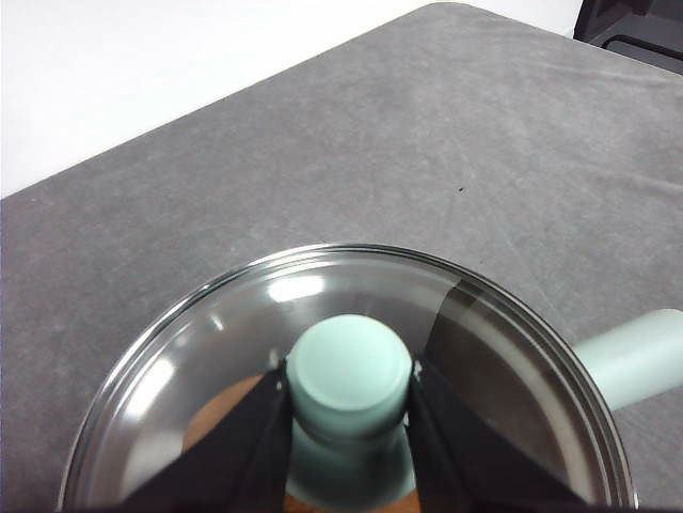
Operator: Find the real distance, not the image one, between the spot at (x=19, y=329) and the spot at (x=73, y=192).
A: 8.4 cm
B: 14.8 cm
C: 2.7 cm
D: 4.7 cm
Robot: B
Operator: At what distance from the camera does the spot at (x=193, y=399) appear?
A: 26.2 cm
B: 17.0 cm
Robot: B
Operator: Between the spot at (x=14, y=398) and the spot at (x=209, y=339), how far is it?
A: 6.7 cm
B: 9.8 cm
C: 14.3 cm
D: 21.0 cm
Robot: D
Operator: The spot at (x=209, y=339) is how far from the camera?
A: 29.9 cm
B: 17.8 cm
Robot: B
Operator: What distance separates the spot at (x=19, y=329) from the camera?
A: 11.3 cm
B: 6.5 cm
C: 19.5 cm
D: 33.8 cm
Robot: D
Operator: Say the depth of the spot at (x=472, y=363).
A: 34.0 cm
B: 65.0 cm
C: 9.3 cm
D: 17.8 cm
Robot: D
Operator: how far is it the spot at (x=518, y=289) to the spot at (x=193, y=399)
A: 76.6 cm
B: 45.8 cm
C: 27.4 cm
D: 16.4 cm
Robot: C
